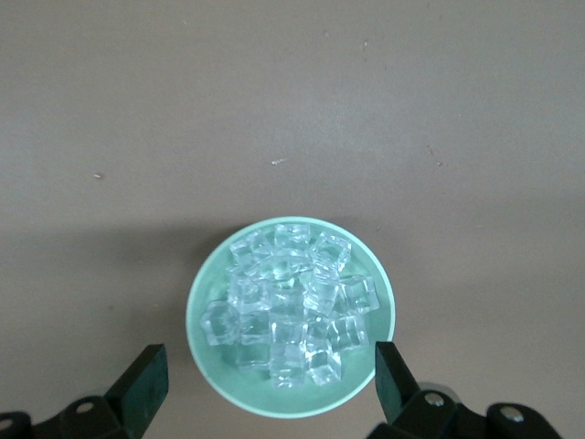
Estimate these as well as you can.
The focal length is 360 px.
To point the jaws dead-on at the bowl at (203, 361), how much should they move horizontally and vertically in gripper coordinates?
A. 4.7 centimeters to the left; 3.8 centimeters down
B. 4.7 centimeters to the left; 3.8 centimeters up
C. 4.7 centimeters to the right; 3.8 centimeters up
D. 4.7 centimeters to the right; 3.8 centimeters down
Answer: A. 4.7 centimeters to the left; 3.8 centimeters down
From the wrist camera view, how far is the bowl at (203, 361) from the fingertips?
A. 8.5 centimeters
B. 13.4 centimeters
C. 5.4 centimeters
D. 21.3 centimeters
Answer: A. 8.5 centimeters
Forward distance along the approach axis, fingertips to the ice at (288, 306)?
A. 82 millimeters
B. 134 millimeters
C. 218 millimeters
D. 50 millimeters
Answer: A. 82 millimeters
